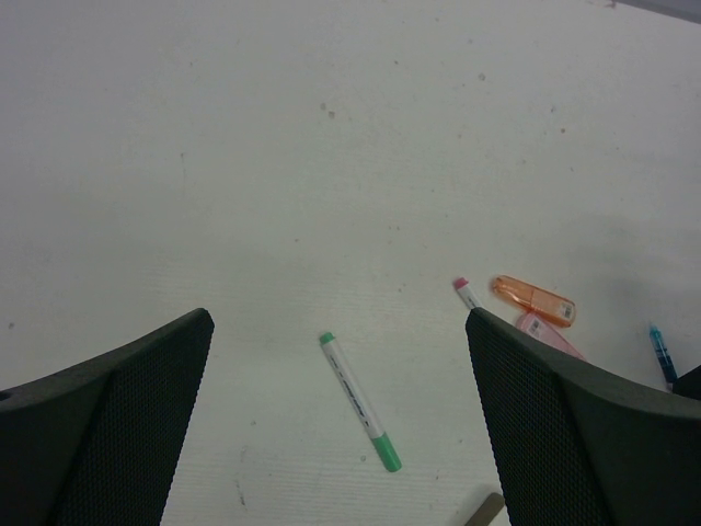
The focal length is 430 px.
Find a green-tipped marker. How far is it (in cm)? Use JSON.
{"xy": [330, 344], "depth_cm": 35.3}
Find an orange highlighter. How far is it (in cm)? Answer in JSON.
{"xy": [553, 307], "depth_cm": 40.0}
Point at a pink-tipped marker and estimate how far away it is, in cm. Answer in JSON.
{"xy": [461, 285], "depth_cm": 39.2}
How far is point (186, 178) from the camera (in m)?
0.36
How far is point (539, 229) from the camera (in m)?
0.43
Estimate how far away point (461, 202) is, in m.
0.42
